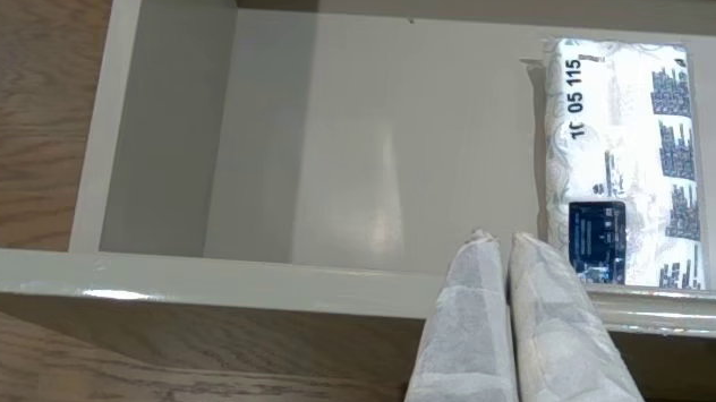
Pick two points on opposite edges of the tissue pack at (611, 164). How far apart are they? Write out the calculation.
Physical size ≈ 10.2 cm
Opposite edges: (546, 169), (698, 159)
Apparent size = √((698 - 546)² + (169 - 159)²) = 152 px
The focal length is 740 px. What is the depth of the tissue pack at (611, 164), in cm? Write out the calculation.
Depth = focal length × physical size / apparent size = 740 × 10.2 / 152 = 49.7 cm
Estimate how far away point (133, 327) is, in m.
0.36
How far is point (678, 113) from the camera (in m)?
0.50
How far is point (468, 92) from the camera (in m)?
0.55
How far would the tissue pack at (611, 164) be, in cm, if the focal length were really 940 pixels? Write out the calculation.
Depth = focal length × physical size / apparent size = 940 × 10.2 / 152 = 63.1 cm
